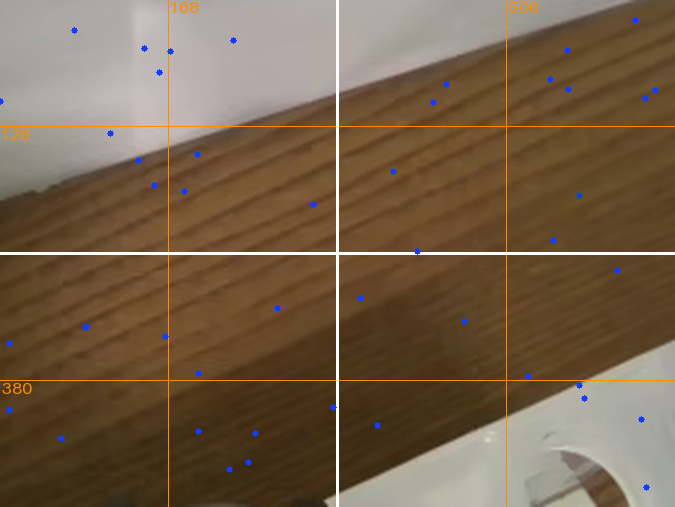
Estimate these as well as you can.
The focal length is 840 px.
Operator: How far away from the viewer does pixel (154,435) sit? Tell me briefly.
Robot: The z-distance from the camera to pixel (154,435) is 21.5 centimeters.
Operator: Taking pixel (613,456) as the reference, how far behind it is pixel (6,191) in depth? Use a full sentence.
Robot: In this image, pixel (6,191) is behind pixel (613,456) by roughly 11.5 centimeters.
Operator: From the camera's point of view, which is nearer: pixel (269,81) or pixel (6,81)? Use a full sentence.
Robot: Between pixel (269,81) and pixel (6,81), the lens is nearest to pixel (6,81).
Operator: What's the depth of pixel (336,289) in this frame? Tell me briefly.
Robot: By my estimate, pixel (336,289) is 25.2 centimeters from the camera.
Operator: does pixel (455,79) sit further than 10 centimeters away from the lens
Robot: yep
